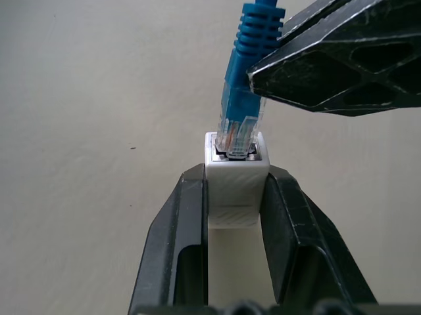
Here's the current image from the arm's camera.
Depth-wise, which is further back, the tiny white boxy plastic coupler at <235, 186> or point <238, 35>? The tiny white boxy plastic coupler at <235, 186>.
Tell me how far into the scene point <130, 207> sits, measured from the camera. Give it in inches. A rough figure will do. 4 inches.
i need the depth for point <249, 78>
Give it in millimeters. 62 millimeters.
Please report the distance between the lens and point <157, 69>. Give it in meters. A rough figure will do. 0.13 meters.
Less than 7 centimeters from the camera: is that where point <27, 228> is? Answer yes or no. No.
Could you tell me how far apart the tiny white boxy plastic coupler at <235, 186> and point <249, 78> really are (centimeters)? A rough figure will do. 4 centimeters.
